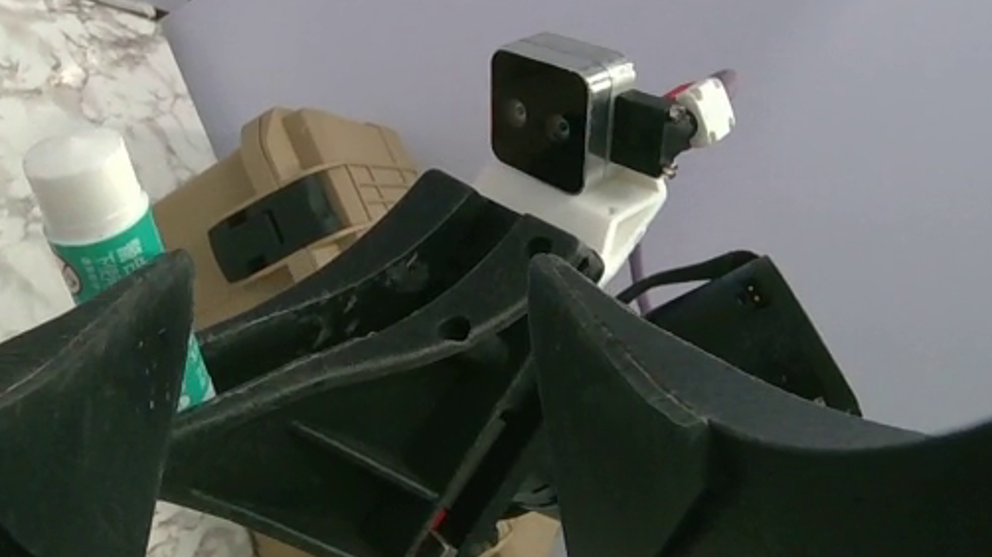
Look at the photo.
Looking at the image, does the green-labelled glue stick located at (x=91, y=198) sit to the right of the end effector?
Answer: no
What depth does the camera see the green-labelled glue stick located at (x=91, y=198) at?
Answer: around 13.4 cm
